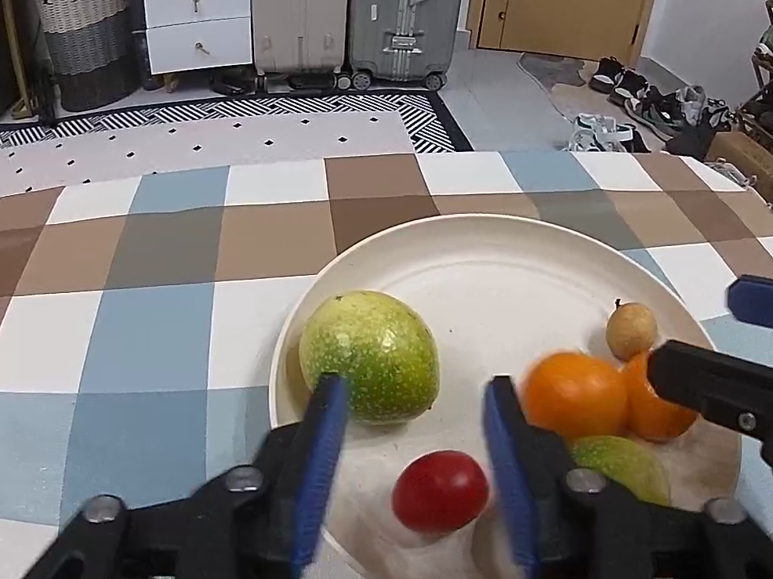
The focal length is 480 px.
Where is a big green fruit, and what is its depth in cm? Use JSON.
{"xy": [370, 356], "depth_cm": 17.8}
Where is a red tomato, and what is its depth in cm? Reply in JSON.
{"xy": [440, 490], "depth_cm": 14.5}
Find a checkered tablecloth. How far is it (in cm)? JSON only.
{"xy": [76, 320], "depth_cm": 22.6}
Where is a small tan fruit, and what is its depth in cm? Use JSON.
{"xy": [630, 330], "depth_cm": 22.9}
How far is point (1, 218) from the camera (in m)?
0.28
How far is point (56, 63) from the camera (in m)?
1.35
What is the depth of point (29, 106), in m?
1.43
